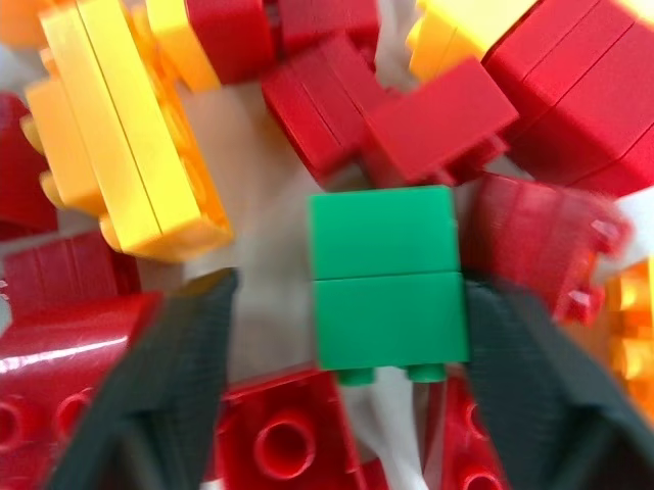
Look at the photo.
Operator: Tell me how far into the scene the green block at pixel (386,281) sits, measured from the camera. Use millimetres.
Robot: About 87 mm.
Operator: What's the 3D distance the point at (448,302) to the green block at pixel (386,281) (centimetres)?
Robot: About 1.4 cm.
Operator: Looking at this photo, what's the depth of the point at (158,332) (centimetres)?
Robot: About 7.1 cm.
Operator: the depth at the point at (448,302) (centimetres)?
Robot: About 8.6 cm.
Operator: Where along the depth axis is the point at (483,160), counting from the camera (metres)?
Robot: About 0.093 m.
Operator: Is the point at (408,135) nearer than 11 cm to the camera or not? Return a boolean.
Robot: True
